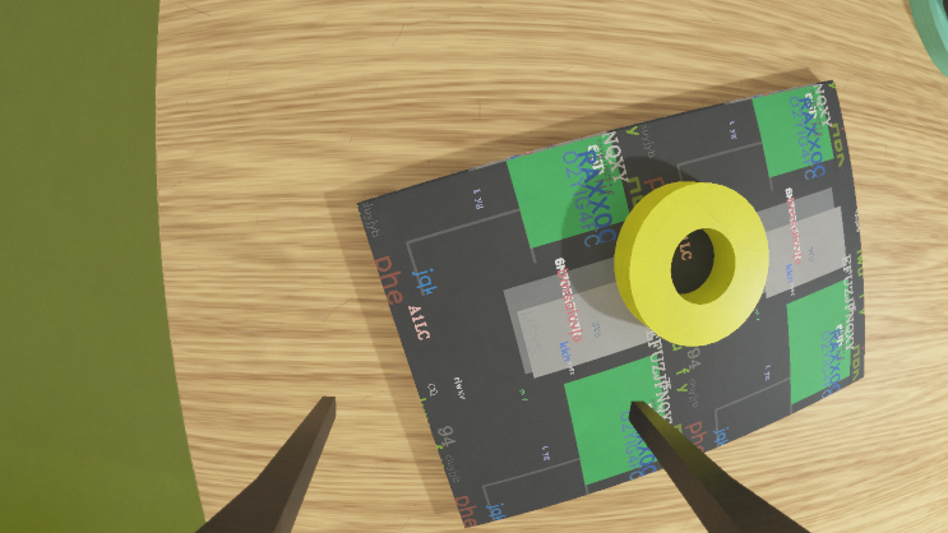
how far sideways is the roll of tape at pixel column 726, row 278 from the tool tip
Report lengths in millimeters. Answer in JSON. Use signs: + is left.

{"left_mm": -110}

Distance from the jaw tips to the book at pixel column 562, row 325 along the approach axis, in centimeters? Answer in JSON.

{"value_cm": 7.2}

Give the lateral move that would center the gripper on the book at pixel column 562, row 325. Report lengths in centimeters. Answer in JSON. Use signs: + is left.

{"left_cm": -3.9}

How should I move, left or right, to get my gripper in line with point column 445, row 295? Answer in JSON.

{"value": "left"}

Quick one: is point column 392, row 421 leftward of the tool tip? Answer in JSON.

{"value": true}

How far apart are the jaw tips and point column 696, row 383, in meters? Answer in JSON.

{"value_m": 0.134}

